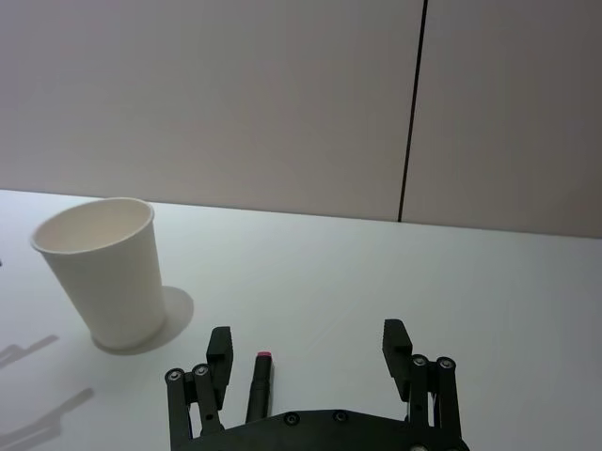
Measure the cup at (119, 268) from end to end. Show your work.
True span ≈ 12.9 cm
Edge pixels: (78, 206), (159, 328)
Apparent span = √((159 - 78)² + (328 - 206)²) = 146 px
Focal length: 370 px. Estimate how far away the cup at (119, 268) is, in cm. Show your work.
Depth = focal length · true span / apparent span = 370 · 12.9 / 146 = 32.7 cm
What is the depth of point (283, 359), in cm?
31.8
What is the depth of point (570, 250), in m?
0.44
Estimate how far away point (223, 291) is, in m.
0.39
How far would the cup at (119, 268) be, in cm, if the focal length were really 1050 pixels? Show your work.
Depth = focal length · true span / apparent span = 1050 · 12.9 / 146 = 92.8 cm
